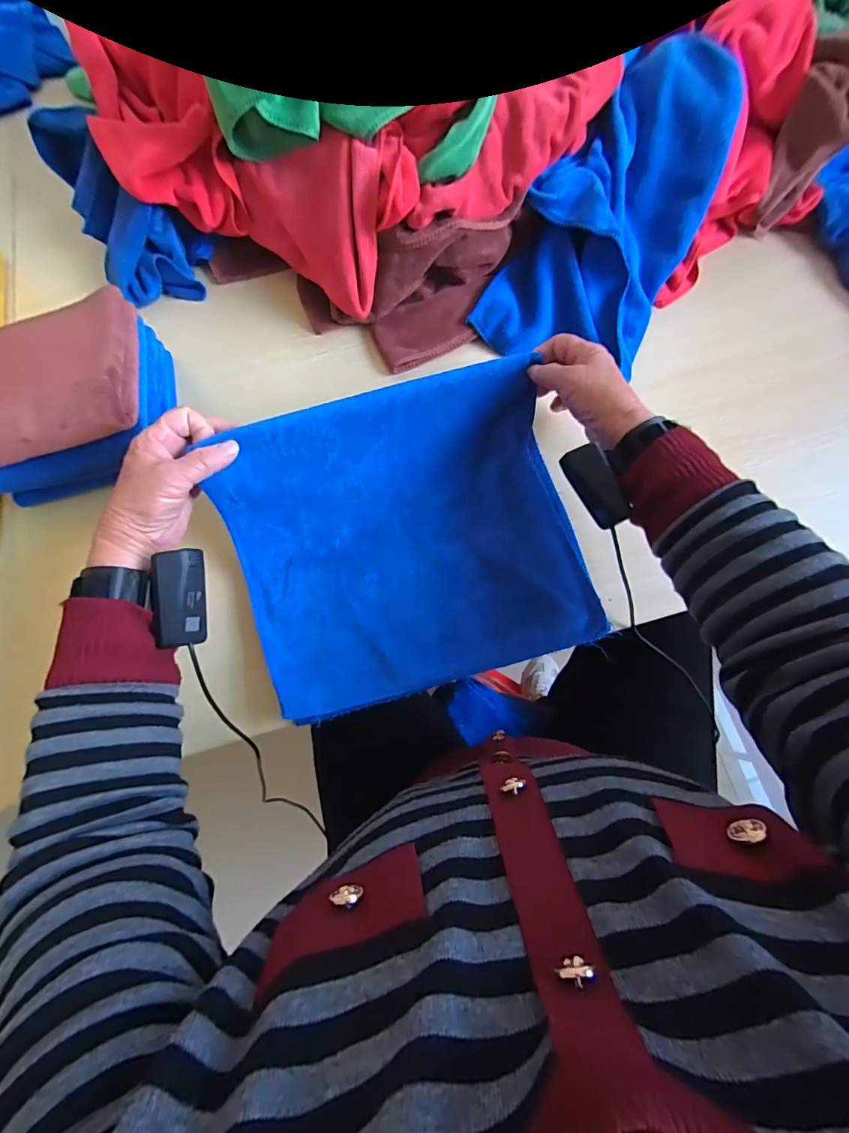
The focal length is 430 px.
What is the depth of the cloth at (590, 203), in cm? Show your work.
Endpoints: (673, 34), (522, 352)
Real size ≈ 38.4 cm
Size in the image = √((673 - 522)² + (352 - 34)²) = 352 px
Distance from the camera = focal length · real size / size in the image = 430 · 38.4 / 352 = 46.9 cm
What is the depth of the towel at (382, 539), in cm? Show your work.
Endpoints: (247, 592), (561, 500)
Real size ≈ 29.4 cm
Size in the image = √((561 - 247)² + (592 - 500)²) = 327 px
Distance from the camera = focal length · real size / size in the image = 430 · 29.4 / 327 = 38.7 cm
